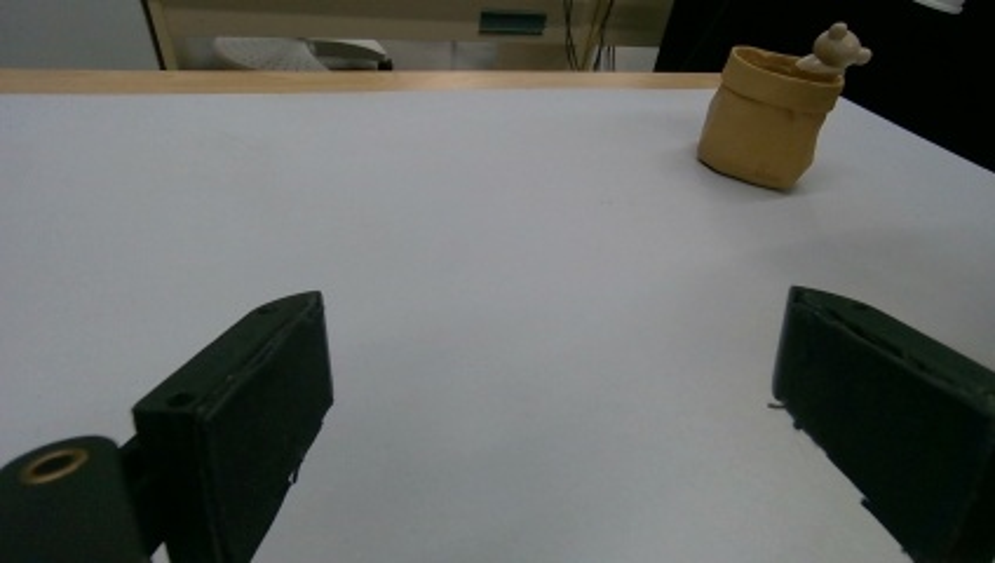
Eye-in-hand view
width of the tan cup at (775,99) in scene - 0.072 meters
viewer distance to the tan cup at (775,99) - 0.333 meters
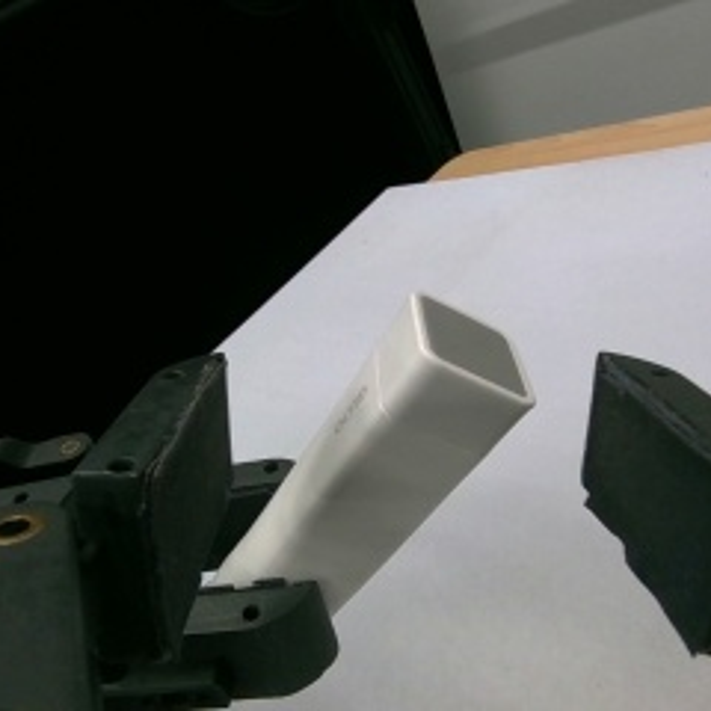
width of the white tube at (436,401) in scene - 0.021 meters
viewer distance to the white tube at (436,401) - 0.088 meters
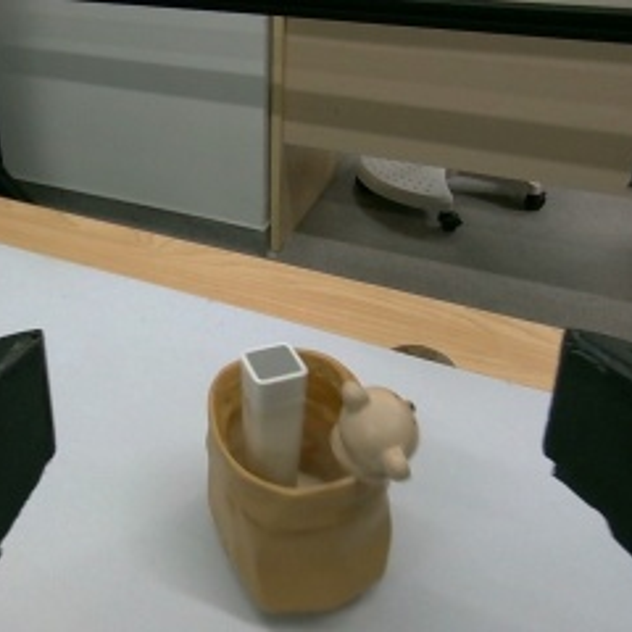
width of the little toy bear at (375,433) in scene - 0.027 meters
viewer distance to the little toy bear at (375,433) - 0.183 meters
